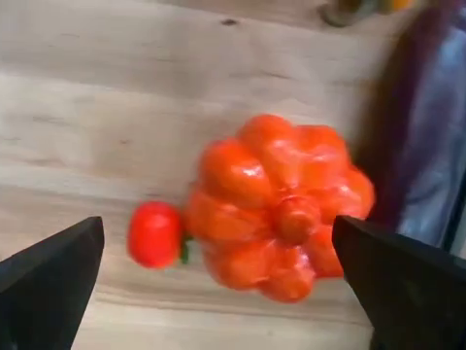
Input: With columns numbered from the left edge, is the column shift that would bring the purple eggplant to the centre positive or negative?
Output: negative
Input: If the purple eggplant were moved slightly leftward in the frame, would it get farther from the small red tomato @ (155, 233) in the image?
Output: no
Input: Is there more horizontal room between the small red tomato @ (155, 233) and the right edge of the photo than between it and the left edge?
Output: yes
